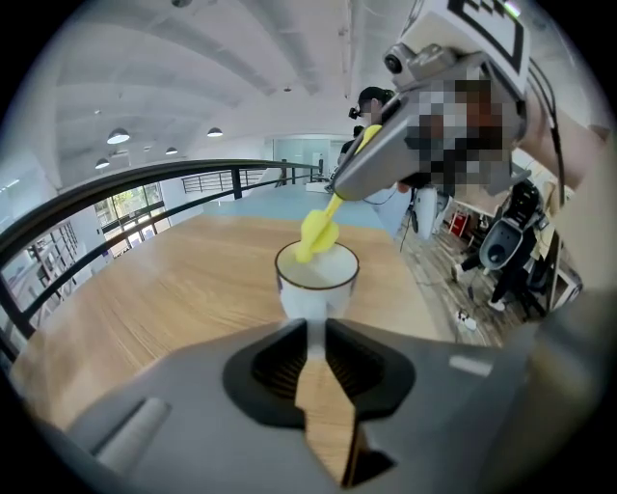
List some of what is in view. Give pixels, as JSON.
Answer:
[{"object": "cup", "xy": [315, 280]}]

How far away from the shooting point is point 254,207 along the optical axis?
67.6cm

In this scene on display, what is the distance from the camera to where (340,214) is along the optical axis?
617mm

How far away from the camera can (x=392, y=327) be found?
0.542ft

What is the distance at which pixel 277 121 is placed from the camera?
4158 mm

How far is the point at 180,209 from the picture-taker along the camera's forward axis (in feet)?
2.071

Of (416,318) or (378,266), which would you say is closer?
(416,318)

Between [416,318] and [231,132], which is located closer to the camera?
[416,318]

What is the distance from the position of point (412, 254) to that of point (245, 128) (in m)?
6.579

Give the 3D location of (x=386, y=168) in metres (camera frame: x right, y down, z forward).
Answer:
(0.052, -0.054, 0.089)

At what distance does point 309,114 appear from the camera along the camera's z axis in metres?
3.916

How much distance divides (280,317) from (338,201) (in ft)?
0.533

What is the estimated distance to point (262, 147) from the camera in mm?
4774

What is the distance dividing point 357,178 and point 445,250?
2.992 metres

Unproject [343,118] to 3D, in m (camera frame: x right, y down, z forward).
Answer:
(1.062, -4.225, 3.851)

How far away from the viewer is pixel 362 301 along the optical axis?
208mm

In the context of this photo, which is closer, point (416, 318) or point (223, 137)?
point (416, 318)

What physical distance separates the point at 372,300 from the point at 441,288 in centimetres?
174.9
